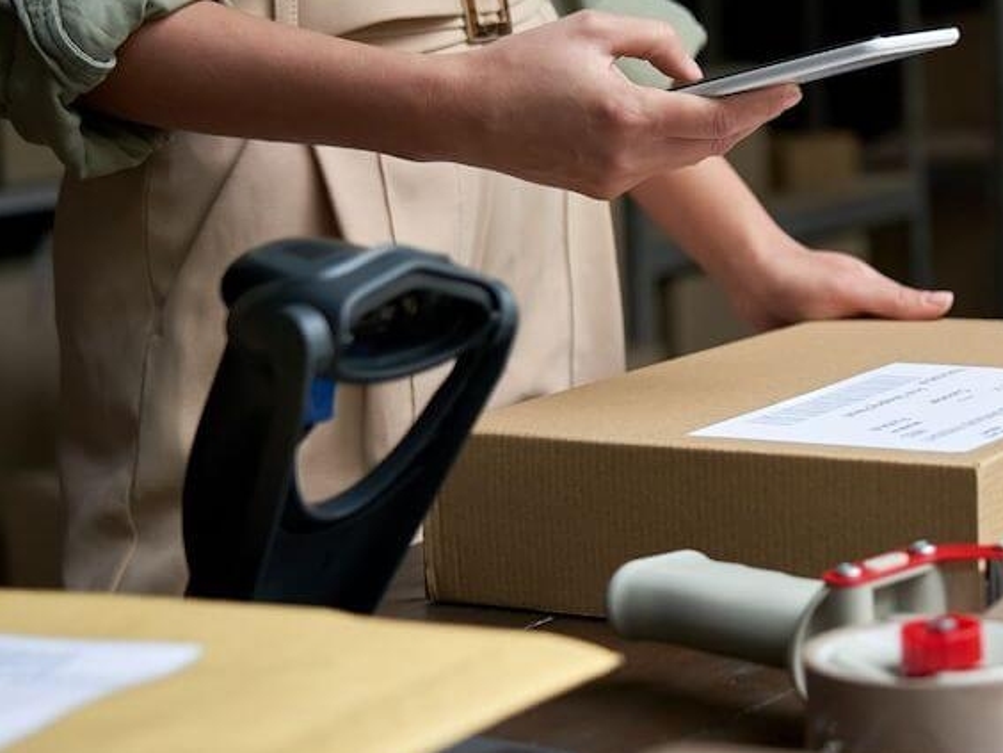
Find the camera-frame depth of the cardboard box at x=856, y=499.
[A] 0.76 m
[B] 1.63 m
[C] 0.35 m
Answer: B
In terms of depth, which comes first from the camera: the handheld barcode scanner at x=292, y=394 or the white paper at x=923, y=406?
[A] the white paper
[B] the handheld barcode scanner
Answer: B
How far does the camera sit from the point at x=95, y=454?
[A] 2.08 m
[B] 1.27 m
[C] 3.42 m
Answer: A
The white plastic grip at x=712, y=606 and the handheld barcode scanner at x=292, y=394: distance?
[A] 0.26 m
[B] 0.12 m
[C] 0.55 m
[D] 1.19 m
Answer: A
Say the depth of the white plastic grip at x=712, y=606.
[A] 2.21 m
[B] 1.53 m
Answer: B
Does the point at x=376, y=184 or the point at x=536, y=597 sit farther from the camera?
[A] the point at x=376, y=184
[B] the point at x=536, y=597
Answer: A
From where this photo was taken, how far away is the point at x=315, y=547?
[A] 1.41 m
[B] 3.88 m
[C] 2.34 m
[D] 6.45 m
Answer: A
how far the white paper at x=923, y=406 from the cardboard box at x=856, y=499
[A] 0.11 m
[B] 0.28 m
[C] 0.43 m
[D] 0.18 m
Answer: A
